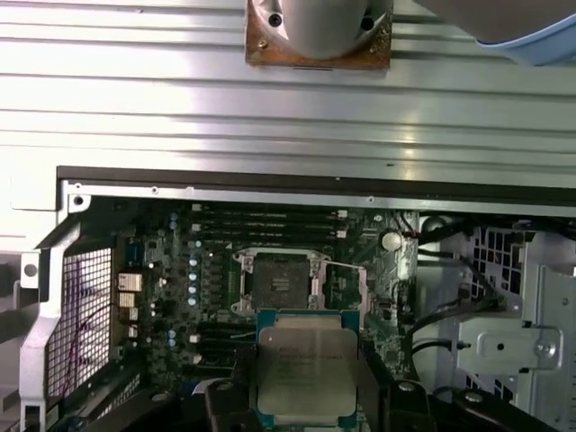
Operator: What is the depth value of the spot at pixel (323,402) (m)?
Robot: 0.151
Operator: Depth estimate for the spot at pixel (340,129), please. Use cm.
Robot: 39.6
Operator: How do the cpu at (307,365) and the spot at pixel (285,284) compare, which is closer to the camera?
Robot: cpu at (307,365)
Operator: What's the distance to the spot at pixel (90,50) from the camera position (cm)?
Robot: 39.5
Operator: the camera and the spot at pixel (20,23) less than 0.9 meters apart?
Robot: yes
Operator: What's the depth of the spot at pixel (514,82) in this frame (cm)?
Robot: 39.3
